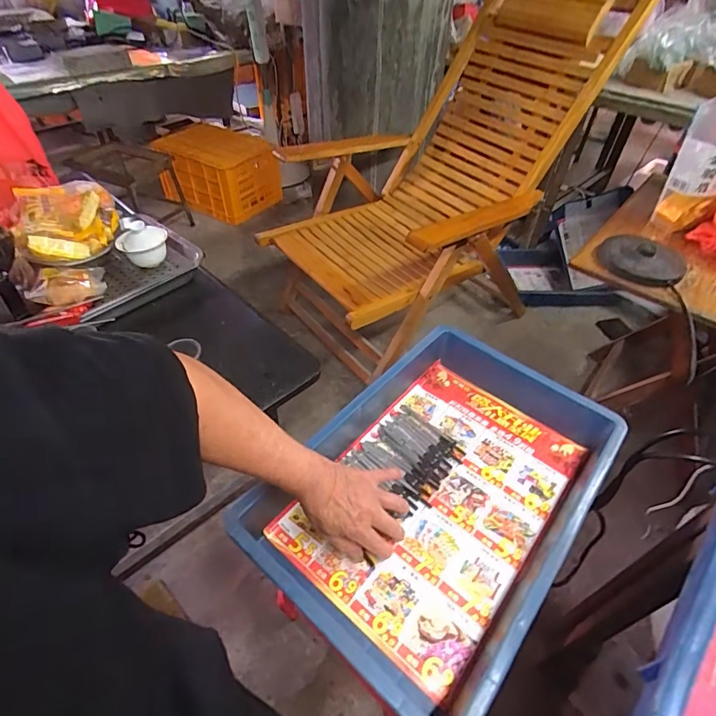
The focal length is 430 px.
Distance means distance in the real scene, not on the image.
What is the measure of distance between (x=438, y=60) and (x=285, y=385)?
1183mm

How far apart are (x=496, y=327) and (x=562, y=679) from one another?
0.979 m

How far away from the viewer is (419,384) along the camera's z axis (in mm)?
679

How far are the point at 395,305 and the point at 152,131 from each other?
5.837 feet

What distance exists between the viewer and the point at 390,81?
127.8cm

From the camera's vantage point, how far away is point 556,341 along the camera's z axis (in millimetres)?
1433

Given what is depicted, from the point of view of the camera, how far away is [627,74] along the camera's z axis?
1.203 metres

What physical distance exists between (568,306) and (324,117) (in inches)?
41.22

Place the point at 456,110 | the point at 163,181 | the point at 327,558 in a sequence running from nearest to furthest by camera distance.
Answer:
the point at 327,558
the point at 456,110
the point at 163,181

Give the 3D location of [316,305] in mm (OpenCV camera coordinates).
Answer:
(-141, -176, 1456)

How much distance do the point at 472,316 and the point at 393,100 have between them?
2.389 ft

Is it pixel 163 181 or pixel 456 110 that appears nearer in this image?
pixel 456 110

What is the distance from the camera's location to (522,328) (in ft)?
4.791

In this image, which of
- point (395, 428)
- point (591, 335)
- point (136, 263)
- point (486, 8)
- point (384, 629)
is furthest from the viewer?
point (591, 335)

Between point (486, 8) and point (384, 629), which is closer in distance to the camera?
point (384, 629)

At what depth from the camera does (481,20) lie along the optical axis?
1.127 m

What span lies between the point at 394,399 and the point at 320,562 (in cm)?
24.8

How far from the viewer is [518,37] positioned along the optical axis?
3.634ft

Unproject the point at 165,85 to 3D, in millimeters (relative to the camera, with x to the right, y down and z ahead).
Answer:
(-748, -1059, 1678)

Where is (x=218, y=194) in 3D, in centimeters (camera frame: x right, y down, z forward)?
(-59.4, -69.6, 184.3)

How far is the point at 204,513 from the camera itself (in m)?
0.896

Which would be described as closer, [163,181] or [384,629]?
[384,629]

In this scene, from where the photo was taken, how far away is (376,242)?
126.7 centimetres
